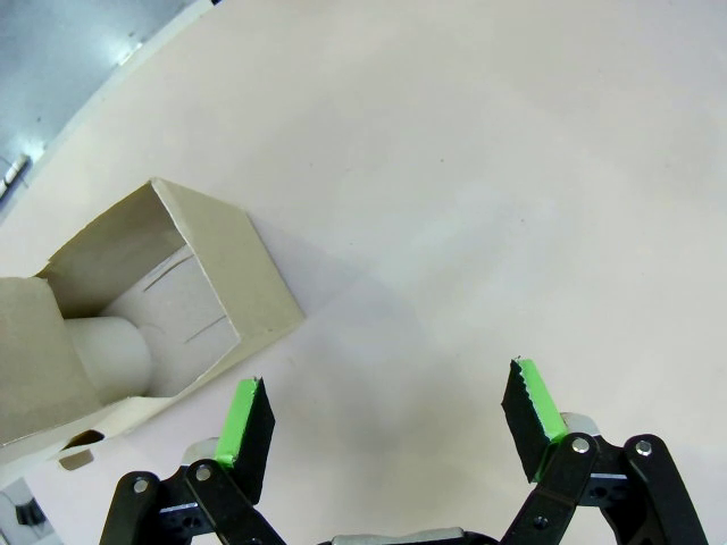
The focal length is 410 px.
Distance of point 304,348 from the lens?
24.4 centimetres
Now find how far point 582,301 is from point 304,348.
16.9 centimetres
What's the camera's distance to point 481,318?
23.0 centimetres
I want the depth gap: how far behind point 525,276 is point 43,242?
5.4 centimetres
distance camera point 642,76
22.0 centimetres
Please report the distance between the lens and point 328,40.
25.2 centimetres
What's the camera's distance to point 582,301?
22.2 centimetres
